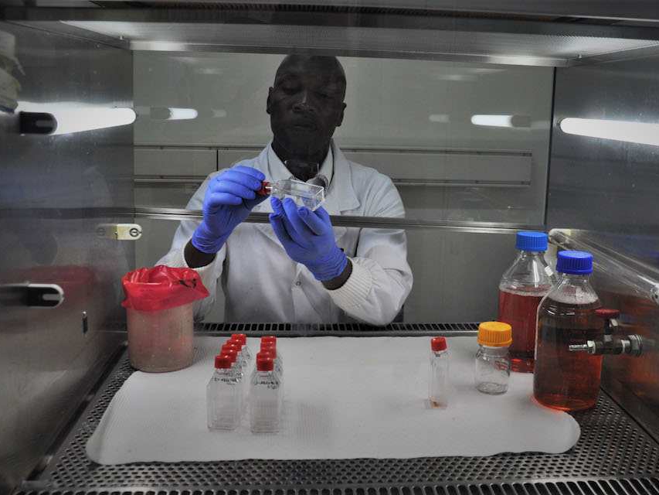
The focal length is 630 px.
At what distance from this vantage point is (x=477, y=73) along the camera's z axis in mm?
1533

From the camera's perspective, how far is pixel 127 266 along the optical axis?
5.27 ft

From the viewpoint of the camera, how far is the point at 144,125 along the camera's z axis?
1563 mm

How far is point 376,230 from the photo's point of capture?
1.75m

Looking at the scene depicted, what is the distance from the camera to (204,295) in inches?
55.0

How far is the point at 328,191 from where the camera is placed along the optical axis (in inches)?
64.6

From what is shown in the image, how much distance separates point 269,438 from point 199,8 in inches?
29.2

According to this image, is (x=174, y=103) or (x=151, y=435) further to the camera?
(x=174, y=103)

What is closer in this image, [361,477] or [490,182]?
[361,477]

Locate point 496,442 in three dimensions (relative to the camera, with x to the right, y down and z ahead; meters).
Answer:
(0.29, 0.34, 1.09)

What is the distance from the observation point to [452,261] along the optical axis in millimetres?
1846

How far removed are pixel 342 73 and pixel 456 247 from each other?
0.62 meters

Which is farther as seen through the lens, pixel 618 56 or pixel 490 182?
pixel 490 182

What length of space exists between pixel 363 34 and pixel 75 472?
908mm

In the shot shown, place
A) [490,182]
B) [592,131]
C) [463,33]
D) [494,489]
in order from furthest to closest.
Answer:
[490,182] → [592,131] → [463,33] → [494,489]

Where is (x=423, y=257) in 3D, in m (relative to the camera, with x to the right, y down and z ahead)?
(0.27, 0.03, 1.81)

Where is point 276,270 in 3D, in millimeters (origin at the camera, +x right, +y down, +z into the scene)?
(-154, 66, 1829)

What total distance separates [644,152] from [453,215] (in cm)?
50

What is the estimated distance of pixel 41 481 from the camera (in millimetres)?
977

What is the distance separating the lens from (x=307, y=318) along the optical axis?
1840 mm

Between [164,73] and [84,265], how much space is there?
1.69 ft

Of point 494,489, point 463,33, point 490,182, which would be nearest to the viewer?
point 494,489

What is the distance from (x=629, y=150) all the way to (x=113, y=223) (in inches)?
44.9
